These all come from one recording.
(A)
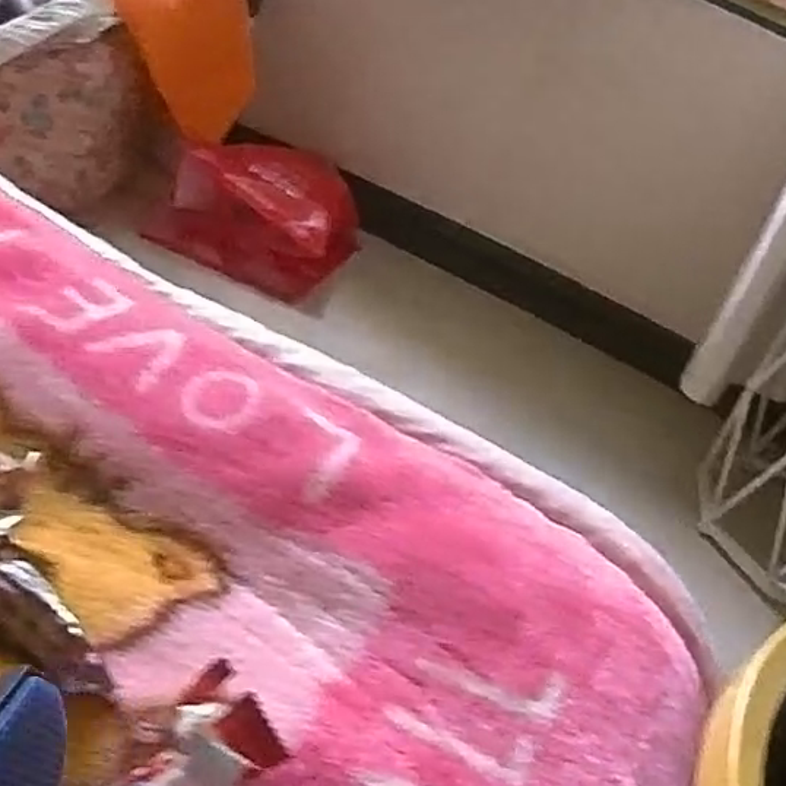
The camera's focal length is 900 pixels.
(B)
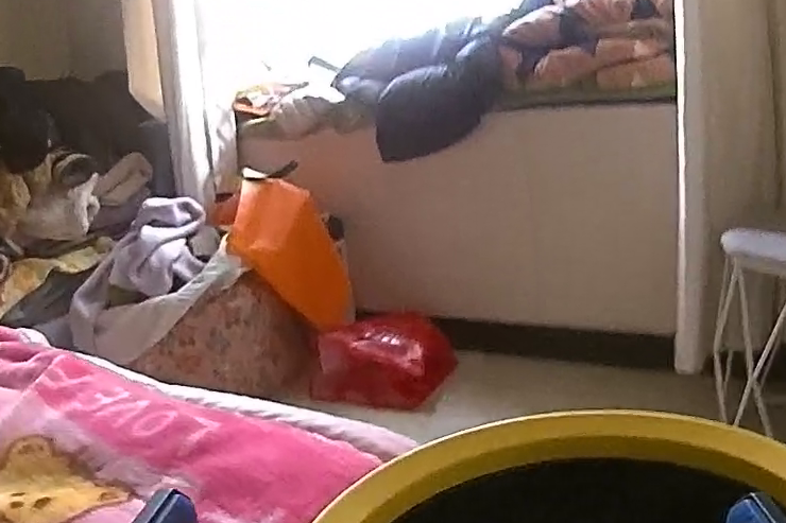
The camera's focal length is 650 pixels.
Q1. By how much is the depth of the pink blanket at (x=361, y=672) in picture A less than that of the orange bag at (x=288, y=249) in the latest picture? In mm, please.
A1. 1295

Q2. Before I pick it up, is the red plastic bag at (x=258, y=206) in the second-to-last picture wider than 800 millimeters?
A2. no

